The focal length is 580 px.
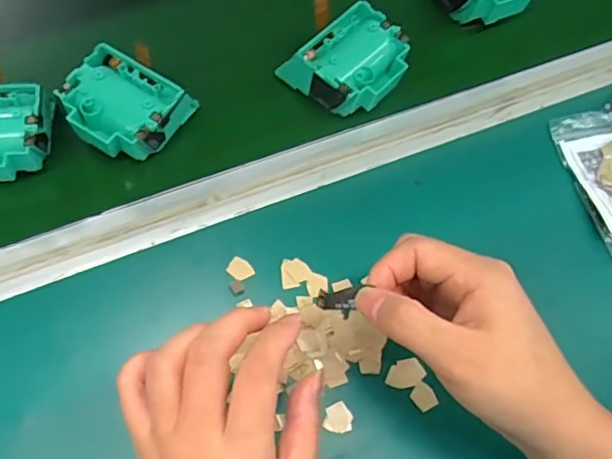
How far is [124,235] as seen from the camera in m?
0.40

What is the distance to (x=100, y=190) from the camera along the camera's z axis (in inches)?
16.45

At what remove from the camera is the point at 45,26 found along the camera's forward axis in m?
0.61

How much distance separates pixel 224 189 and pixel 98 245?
97 mm

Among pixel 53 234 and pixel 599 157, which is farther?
pixel 599 157

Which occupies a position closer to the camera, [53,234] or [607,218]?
[53,234]

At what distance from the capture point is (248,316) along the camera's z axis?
0.28 metres

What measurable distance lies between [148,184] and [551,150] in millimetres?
308

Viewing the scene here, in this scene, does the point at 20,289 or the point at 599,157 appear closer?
the point at 20,289

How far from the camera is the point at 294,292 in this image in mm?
393

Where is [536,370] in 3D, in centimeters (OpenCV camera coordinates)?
(10.9, 6.8, 28.6)

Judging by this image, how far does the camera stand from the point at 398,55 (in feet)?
1.45

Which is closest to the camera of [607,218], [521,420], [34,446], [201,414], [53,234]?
[201,414]

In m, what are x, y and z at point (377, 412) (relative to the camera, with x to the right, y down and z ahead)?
(0.045, 0.118, 0.370)

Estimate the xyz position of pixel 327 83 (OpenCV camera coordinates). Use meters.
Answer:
(0.013, -0.104, 0.424)

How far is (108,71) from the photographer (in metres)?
0.40

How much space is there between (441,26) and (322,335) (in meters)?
0.30

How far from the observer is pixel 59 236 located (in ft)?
1.28

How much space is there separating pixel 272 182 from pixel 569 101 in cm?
23.8

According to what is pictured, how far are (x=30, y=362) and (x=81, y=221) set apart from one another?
10.6 cm

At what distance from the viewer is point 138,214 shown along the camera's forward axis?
0.40m

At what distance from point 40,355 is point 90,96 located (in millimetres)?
182

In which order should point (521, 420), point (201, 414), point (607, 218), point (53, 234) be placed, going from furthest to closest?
point (607, 218) > point (53, 234) > point (521, 420) > point (201, 414)
